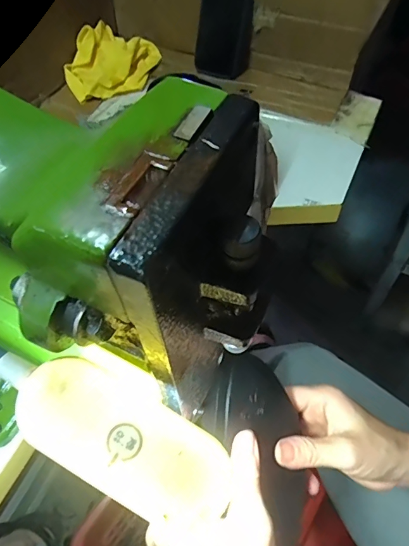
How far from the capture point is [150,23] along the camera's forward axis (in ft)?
2.548

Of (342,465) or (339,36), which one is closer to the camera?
(342,465)

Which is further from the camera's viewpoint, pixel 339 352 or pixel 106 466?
pixel 339 352

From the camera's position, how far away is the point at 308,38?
0.678 m

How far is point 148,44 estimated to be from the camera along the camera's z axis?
2.544 feet

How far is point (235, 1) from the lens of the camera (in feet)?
2.211

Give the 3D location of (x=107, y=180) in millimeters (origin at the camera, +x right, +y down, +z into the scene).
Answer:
(-27, -26, 116)

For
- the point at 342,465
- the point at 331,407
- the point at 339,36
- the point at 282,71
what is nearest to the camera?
the point at 342,465

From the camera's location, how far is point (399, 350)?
116.6 centimetres

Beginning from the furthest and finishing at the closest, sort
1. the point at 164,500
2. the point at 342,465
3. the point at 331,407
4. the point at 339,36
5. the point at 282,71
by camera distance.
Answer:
1. the point at 282,71
2. the point at 339,36
3. the point at 331,407
4. the point at 342,465
5. the point at 164,500

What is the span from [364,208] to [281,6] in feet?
2.615

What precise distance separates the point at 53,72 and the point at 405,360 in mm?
1099

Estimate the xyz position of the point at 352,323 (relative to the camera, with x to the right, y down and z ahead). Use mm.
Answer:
(434, 147, 1228)

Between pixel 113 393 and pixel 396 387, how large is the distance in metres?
1.205

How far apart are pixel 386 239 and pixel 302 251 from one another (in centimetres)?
28.7

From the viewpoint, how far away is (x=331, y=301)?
4.101ft

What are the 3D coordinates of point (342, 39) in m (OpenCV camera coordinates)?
(0.216, -0.366, 0.660)

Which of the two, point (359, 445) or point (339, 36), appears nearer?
point (359, 445)

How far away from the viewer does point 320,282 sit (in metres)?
1.270

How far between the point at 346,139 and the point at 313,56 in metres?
0.167

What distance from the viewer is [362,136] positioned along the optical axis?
646 mm

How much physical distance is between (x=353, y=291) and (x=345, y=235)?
0.587ft

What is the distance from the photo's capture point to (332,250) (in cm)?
131.3
